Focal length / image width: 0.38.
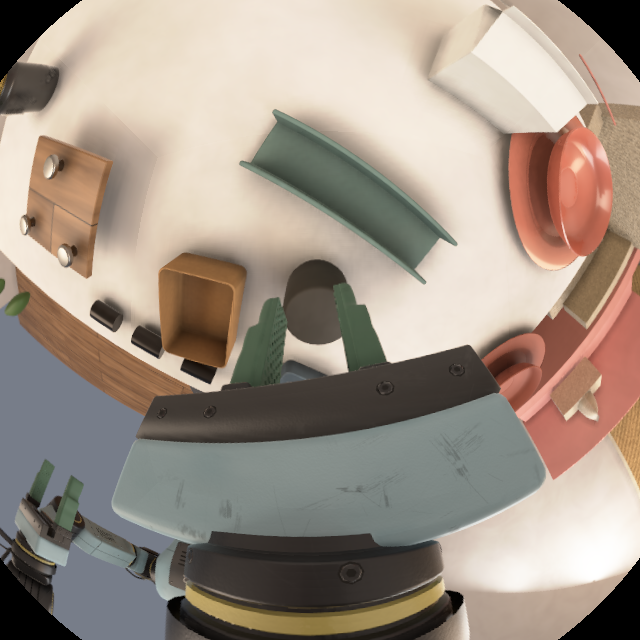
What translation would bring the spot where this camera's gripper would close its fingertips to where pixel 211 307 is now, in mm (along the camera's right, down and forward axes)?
(-135, -6, 140)

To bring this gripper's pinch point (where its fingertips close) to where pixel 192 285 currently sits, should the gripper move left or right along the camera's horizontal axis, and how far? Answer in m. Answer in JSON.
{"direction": "left", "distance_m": 0.155}

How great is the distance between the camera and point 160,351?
0.969 ft

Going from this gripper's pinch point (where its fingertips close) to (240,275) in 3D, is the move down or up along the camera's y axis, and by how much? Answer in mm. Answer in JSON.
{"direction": "up", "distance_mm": 38}

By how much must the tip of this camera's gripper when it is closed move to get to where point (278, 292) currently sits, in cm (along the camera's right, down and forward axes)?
(-4.4, -2.3, 13.6)

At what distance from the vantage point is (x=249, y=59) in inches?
5.31

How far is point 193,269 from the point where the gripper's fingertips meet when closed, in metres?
0.15

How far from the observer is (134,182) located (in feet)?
0.64

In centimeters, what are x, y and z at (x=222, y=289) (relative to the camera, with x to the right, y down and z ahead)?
(-12.1, -3.8, 28.0)

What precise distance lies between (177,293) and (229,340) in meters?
0.10

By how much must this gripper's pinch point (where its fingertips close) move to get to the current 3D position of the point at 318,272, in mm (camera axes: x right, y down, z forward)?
(5, -35, 72)

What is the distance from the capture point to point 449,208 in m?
0.23

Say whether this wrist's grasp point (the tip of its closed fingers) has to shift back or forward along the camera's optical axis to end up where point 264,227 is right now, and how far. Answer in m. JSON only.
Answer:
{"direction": "forward", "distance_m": 0.092}

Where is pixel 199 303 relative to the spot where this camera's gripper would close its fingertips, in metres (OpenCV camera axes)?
(-0.152, -0.012, 0.136)

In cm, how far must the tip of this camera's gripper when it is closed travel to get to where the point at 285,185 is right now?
11.2

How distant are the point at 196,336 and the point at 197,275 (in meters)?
0.13

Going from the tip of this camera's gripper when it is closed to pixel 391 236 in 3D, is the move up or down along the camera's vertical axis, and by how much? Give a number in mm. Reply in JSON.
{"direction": "up", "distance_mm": 82}

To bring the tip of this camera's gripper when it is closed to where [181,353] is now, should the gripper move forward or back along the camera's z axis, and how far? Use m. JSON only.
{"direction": "forward", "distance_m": 0.120}

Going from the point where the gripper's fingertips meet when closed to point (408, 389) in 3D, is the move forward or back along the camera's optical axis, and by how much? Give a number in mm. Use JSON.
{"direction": "back", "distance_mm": 96}

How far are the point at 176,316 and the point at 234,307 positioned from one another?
0.11 metres
